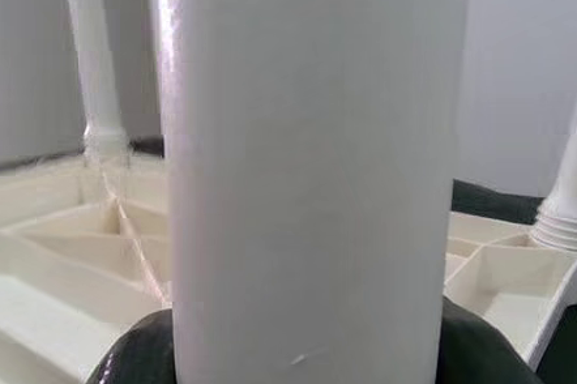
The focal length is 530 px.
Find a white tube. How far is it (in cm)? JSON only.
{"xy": [311, 79], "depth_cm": 5.5}
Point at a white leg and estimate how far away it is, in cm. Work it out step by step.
Location: (105, 137)
Opposite edges: (78, 63), (111, 59)
Apparent span = √((111 - 78)² + (63 - 59)²) = 33 px
Physical span ≈ 3.5 cm
Depth = focal length · physical span / apparent span = 530 · 3.5 / 33 = 56.2 cm
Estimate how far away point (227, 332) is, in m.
0.061
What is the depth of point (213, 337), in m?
0.062
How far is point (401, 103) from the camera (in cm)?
5.7
